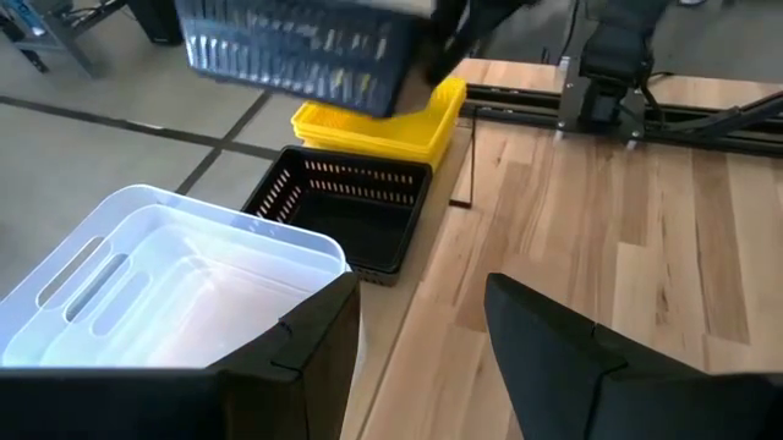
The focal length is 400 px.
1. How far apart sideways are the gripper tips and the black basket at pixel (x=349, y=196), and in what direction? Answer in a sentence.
Compared with the fingertips, the black basket at pixel (x=349, y=196) sits off to the side by 0.059 m to the left.
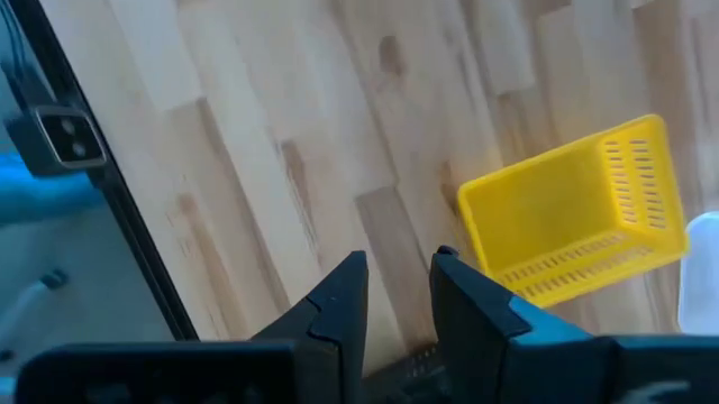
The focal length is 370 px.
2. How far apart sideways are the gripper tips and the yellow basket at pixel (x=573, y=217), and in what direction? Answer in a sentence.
Compared with the fingertips, the yellow basket at pixel (x=573, y=217) sits off to the side by 0.175 m to the right.
